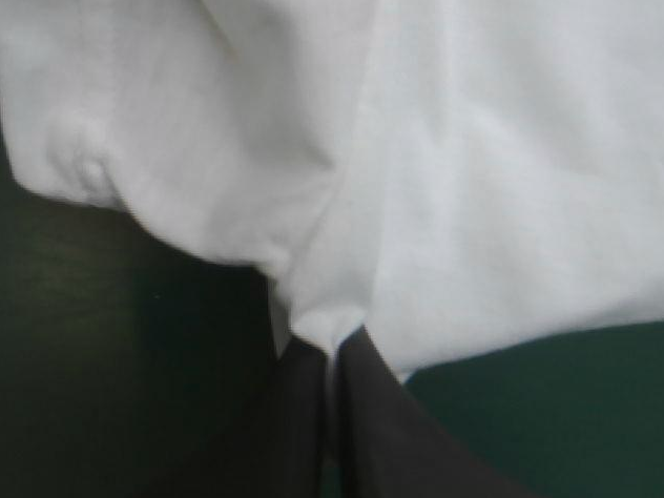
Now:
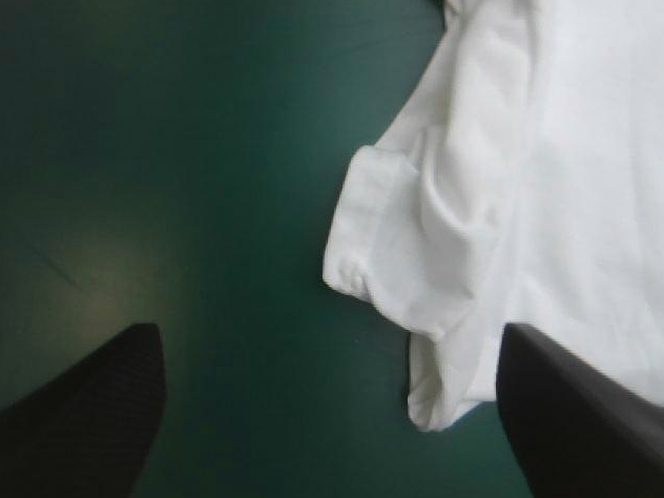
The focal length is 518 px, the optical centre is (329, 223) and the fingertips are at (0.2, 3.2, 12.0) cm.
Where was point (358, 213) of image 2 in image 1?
[53, 10]
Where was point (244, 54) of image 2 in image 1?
out of view
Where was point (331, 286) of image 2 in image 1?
[38, 192]
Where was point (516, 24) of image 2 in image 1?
out of view
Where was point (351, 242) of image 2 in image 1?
[61, 85]
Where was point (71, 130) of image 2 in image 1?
out of view
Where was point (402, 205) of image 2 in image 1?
out of view
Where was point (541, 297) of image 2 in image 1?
[506, 144]
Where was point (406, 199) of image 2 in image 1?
out of view
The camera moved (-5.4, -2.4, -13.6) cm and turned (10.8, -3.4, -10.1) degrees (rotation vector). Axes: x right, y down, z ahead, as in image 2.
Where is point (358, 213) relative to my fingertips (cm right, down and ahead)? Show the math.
Same point in image 1: (53, 10)
Lens distortion: small
Without the rotation = (53, 10) rotated by (-10.8, 3.4, 10.1) degrees = (136, 83)
Parallax in x = 136 − 358 = -222 px
Pixels from centre = 136 − 329 = -193 px
Depth = (focal length × move right − pixels from centre × move ahead) / parallax = (518 × (-5.4) − (-193) × (-13.6)) / (-222) = (-2797.2 − 2624.8) / (-222) = -5422 / (-222) = 24.4 cm
Right of the camera = (x − centre x) × depth / focal length = (358 − 329) × 24.4 / 518 = 1.4 cm
Down from the camera = (y − centre y) × depth / focal length = (213 − 223) × 24.4 / 518 = -0.5 cm
Offset = (right, down, depth) − fingertips = (1.4, -0.5, 24.4) − (0.2, 3.2, 12.0) = (1.2, -3.7, 12.4) cm
Between the fingers? no
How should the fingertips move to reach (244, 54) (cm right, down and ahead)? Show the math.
Same point in image 1: out of view, so can't triangulate
Estimated depth ≈ 26.9 cm
Right of the camera = (x − centre x) × depth / focal length = (244 − 329) × 26.9 / 518 = -4.4 cm
Down from the camera = (y − centre y) × depth / focal length = (54 − 223) × 26.9 / 518 = -8.8 cm
Offset = (right, down, depth) − fingertips = (-4.4, -8.8, 26.9) − (0.2, 3.2, 12.0) = (-4.6, -12.0, 14.9) cm
Between the fingers? no
